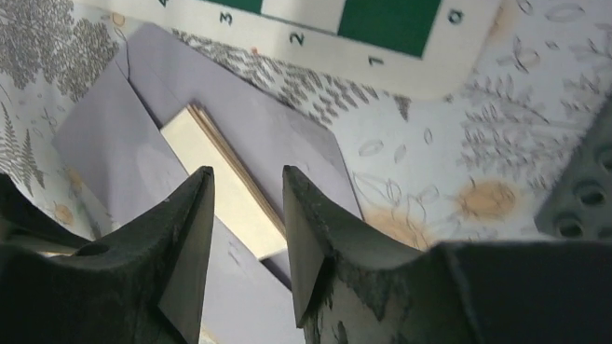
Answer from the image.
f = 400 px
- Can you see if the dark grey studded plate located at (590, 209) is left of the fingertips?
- Nope
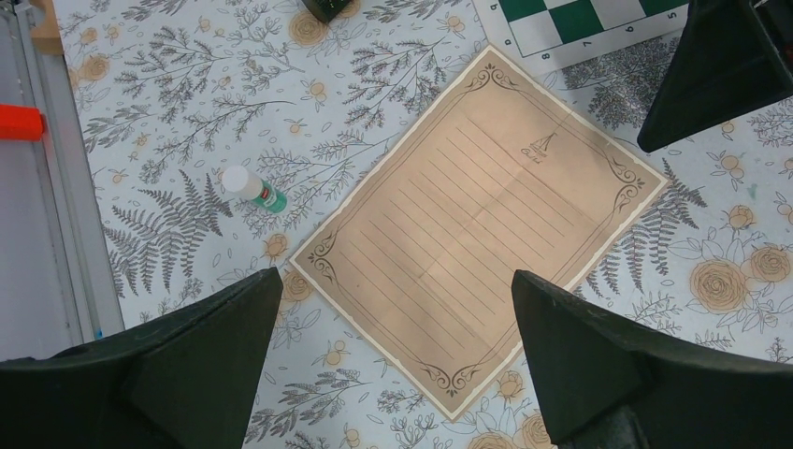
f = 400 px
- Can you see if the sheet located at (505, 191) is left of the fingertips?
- Nope
